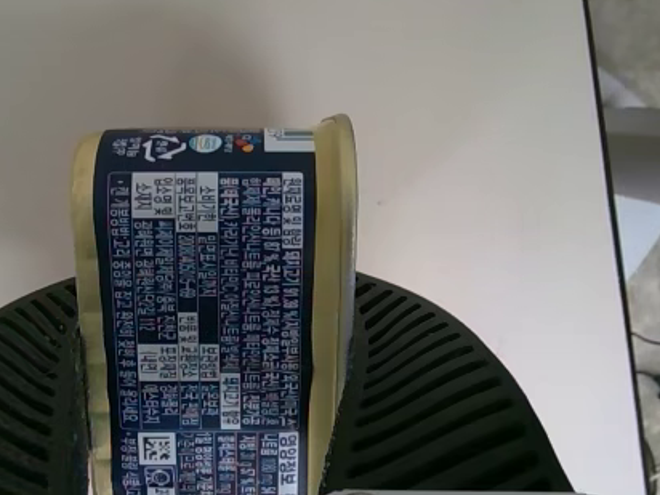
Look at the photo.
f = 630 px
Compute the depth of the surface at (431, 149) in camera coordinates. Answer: Maybe 189 millimetres.
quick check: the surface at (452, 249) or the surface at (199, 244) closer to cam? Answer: The surface at (199, 244), by the look of it.
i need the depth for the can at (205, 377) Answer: About 106 millimetres.
